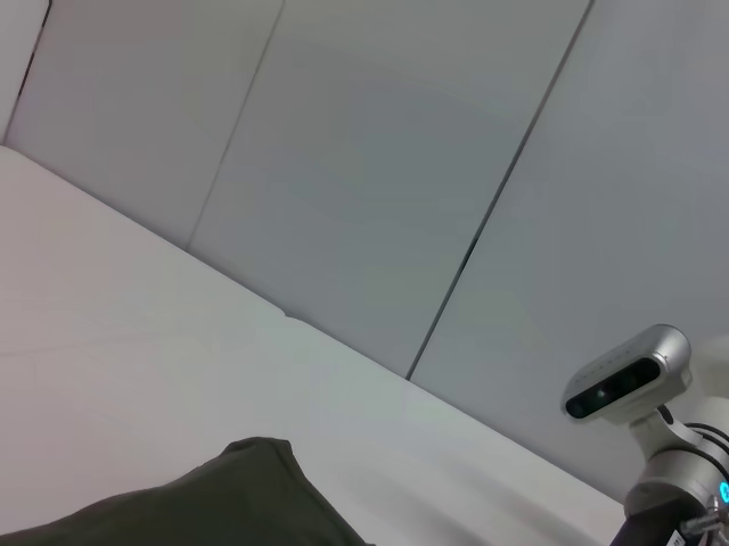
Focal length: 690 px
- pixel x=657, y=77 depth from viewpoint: 0.741 meters
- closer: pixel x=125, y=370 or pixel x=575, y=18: Pixel x=125, y=370
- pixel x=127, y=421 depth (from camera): 0.494 meters
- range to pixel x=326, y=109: 0.882 meters
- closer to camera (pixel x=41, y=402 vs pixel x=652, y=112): Pixel x=41, y=402
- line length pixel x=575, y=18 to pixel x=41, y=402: 0.652 meters
